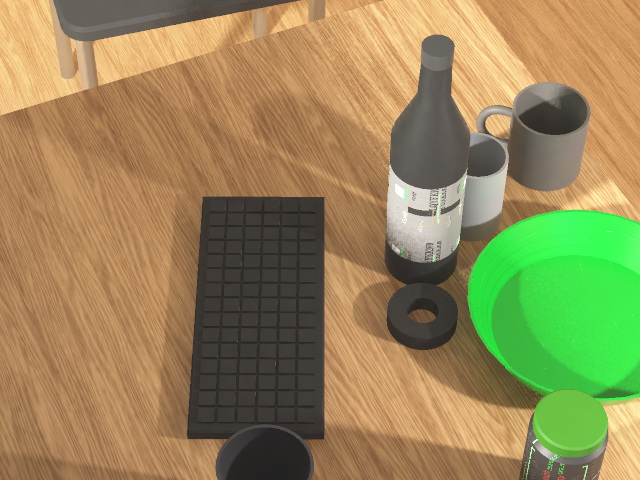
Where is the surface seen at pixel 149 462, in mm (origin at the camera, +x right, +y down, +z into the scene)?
(-161, 210, 1525)

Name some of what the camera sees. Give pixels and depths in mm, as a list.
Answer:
- keyboard (259, 317): 1620 mm

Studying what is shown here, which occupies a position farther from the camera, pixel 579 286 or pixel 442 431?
pixel 579 286

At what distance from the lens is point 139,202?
173.8 centimetres

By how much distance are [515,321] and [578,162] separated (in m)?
0.215

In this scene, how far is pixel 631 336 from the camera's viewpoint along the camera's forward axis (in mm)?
1619

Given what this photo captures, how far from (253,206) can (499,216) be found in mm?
259

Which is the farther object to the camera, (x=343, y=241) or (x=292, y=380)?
(x=343, y=241)

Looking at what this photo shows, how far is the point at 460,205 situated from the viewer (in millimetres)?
1596

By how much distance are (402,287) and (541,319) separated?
5.66 inches

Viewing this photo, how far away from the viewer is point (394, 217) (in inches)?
63.24

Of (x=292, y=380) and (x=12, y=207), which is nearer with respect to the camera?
(x=292, y=380)

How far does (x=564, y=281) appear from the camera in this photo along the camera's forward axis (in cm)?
166.4

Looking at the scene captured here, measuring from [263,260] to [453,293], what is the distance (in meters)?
0.198

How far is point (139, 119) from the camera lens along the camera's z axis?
181.8cm

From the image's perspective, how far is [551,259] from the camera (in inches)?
66.28

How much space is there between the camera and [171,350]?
1610mm

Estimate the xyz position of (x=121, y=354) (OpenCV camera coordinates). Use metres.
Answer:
(-0.197, 0.114, 1.607)
